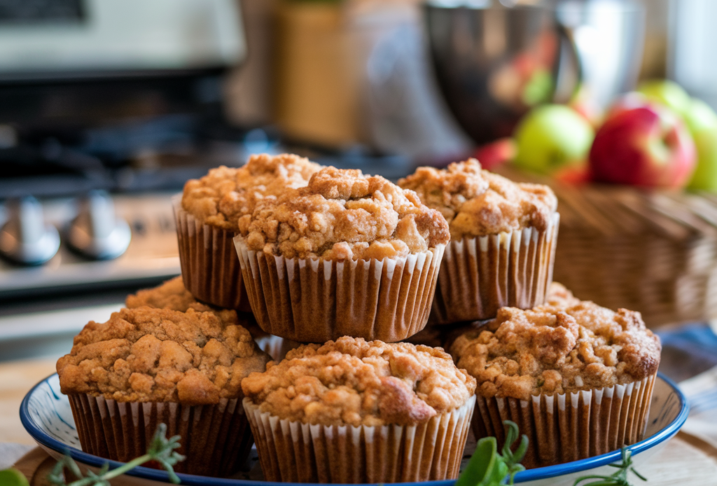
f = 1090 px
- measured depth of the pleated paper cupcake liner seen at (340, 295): 16 inches
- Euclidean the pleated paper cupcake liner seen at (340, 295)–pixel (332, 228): 1 inch
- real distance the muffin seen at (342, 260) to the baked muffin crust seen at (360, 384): 2 inches
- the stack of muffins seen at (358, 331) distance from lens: 16 inches
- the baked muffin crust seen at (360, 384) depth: 15 inches
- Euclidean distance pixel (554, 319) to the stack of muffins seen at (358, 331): 3 inches
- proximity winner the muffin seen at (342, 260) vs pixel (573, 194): The muffin seen at (342, 260)
